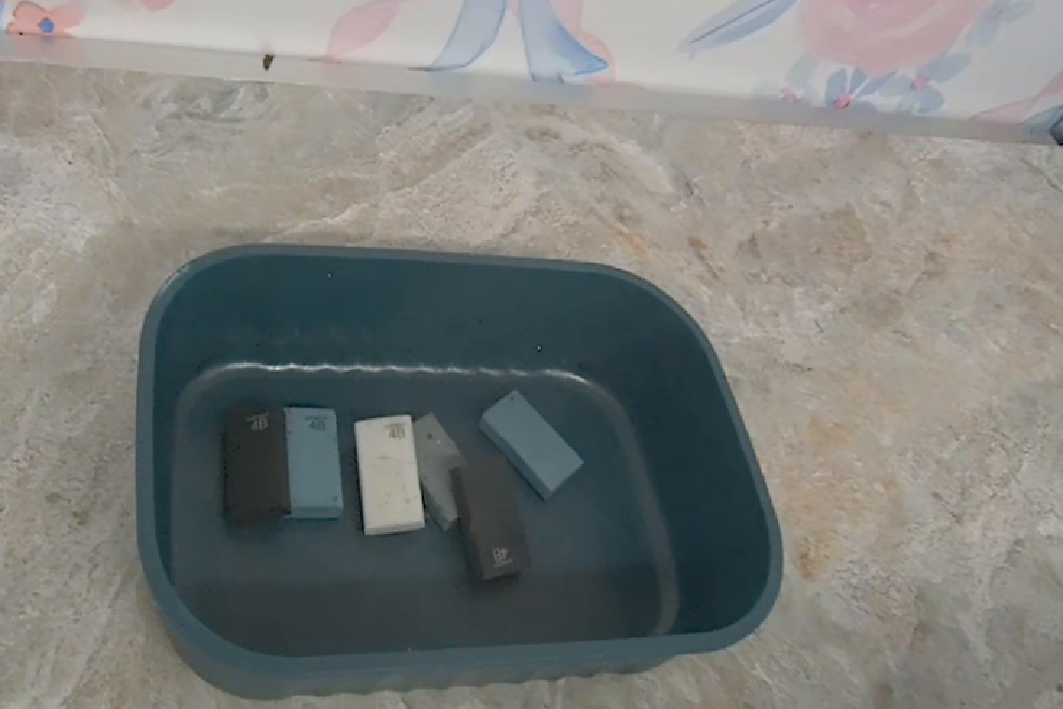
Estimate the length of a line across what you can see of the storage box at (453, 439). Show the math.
Actual span ≈ 17.0 cm
Opposite edges: (442, 251), (469, 685)
Span in pixels = √((469 - 442)² + (685 - 251)²) = 435 px
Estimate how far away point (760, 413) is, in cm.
50.3
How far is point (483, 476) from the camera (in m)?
0.41
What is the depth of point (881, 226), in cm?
62.0
